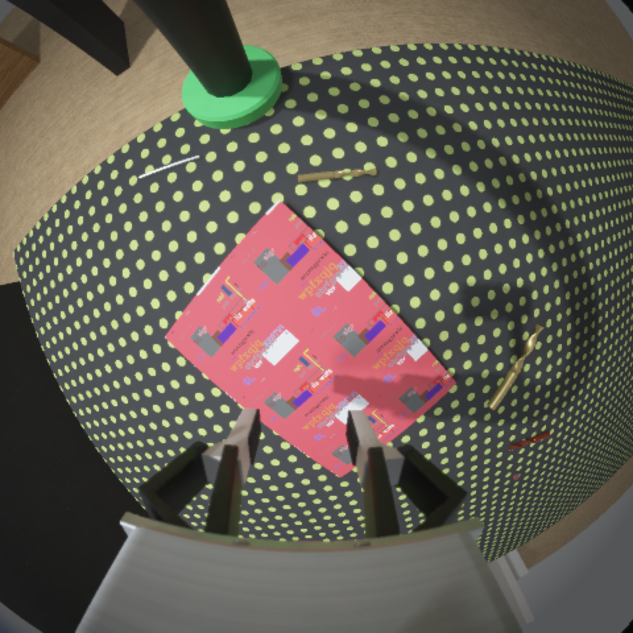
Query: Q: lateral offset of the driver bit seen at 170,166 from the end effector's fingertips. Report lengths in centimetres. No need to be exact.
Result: 12 cm left
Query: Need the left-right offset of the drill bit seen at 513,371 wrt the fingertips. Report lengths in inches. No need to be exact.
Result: 9 in right
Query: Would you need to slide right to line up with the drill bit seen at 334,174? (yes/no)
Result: yes
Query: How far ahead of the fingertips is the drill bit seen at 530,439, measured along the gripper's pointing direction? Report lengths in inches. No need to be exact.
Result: approximately 4 in
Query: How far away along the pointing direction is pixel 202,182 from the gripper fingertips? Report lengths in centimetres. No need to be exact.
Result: approximately 9 cm
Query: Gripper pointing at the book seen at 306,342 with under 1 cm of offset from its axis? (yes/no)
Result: no
